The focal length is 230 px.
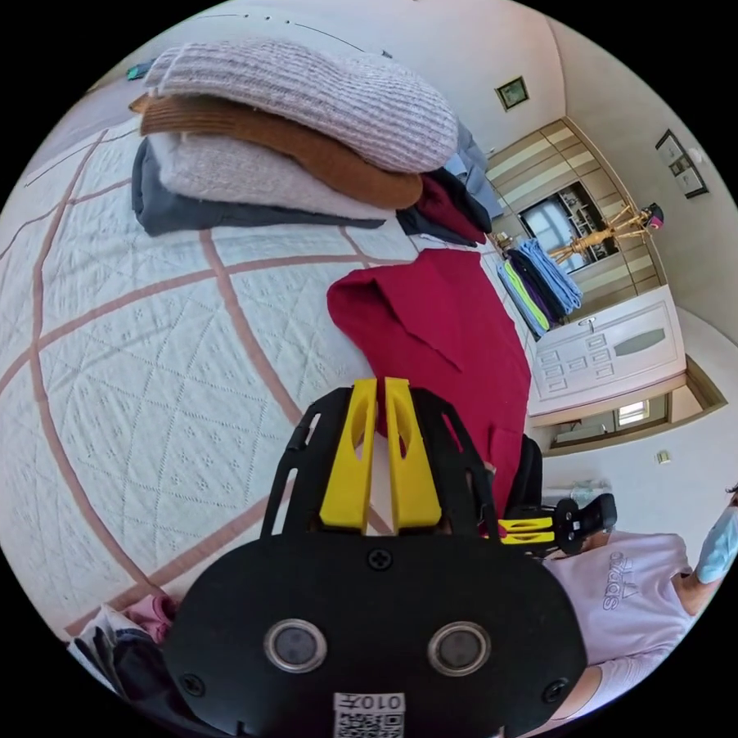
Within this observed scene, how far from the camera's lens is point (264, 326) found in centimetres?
18.5

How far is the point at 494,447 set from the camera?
1.112ft

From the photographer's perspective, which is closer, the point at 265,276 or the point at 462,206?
the point at 265,276

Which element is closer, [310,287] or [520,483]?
[310,287]

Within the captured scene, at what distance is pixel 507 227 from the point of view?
295.9 centimetres

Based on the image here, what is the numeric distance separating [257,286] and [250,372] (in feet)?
0.27

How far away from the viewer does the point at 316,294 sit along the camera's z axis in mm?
228

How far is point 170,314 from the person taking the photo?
0.14 metres

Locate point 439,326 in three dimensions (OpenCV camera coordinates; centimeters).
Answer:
(10.6, -6.6, 33.5)

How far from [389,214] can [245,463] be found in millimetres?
375

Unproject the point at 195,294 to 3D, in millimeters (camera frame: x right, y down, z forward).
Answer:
(-142, -64, 152)

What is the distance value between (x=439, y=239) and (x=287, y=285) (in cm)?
43.4

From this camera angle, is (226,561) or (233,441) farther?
(233,441)

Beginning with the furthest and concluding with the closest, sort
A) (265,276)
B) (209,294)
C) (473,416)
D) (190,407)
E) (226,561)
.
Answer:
(473,416)
(265,276)
(209,294)
(190,407)
(226,561)

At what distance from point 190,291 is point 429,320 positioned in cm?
28.7

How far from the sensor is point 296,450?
80 mm

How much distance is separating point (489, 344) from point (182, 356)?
522 millimetres

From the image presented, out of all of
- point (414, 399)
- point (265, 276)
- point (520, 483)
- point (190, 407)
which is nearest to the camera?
point (414, 399)

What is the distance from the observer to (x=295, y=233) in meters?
0.24

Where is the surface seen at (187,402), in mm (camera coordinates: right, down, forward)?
(-128, 21, 131)

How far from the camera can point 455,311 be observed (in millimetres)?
392

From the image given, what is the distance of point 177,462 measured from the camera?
0.12 metres

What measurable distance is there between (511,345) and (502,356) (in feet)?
0.43
